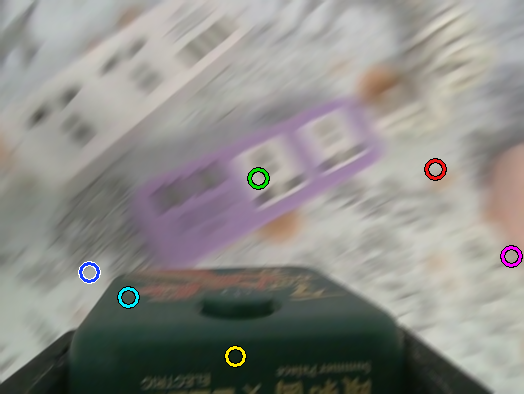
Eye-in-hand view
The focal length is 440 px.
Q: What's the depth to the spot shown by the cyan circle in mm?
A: About 81 mm.
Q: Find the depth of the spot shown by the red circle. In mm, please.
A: About 340 mm.
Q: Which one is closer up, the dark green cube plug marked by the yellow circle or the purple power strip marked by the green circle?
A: The dark green cube plug.
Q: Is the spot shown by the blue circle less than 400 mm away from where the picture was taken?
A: Yes.
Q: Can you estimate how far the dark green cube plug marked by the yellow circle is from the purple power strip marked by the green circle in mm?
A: About 185 mm.
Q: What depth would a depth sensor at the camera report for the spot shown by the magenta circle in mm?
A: About 340 mm.
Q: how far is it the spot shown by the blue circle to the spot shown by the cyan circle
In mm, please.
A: About 163 mm.
